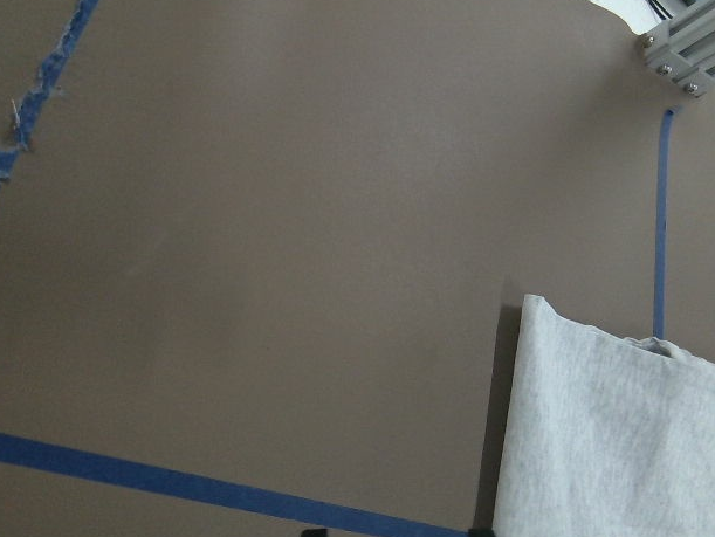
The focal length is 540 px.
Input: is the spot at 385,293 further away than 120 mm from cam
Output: yes
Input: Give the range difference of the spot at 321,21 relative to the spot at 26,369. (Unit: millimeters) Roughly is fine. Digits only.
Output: 101
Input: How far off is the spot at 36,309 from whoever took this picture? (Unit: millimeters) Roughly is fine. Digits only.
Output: 225
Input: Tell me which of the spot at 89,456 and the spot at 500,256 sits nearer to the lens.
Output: spot at 89,456
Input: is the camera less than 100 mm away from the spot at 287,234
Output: no
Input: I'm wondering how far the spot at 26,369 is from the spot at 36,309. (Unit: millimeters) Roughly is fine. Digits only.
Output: 24
